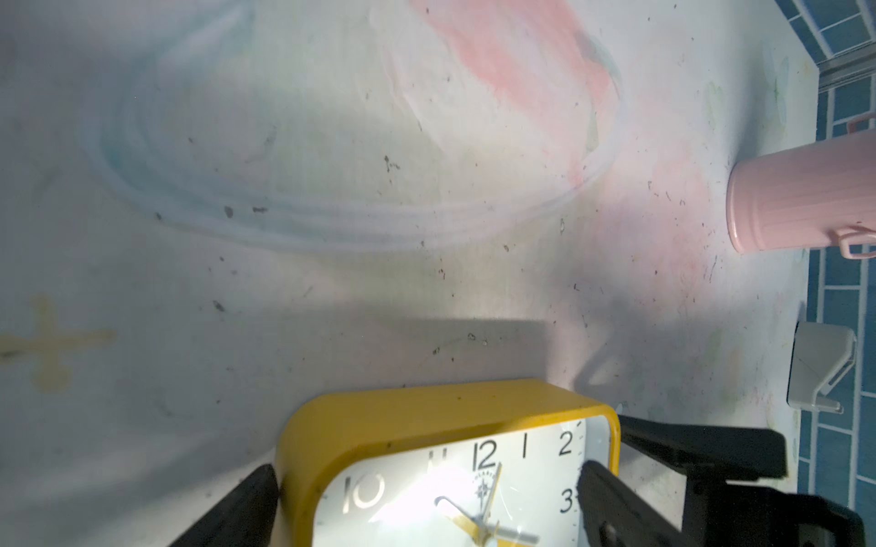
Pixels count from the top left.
What left/right and up/down correction puts the pink pencil cup near (780, 188) dead ahead of the jaws (cm)? Count right and down as positive.
[+32, -4]

To aim at the clock near (399, 449), where should the TCP go, across and up or down (cm)? Use signs: + is right and down.
[-1, -1]

How far ahead along the tool axis is the pink pencil cup near (780, 188) from the TCP (cm)?
22

